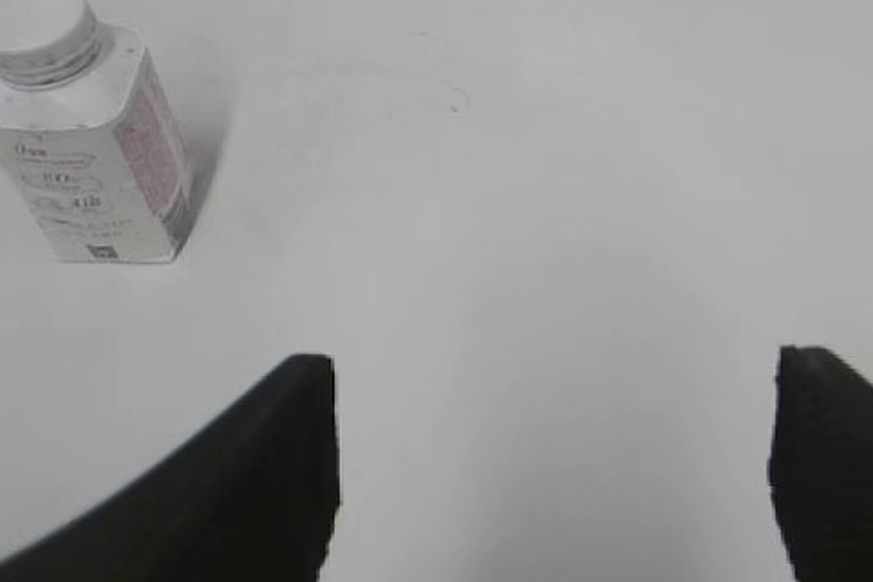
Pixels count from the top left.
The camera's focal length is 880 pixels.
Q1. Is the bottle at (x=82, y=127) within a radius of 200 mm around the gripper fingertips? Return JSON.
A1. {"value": false}

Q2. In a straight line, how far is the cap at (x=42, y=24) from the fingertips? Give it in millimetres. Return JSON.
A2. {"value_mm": 292}

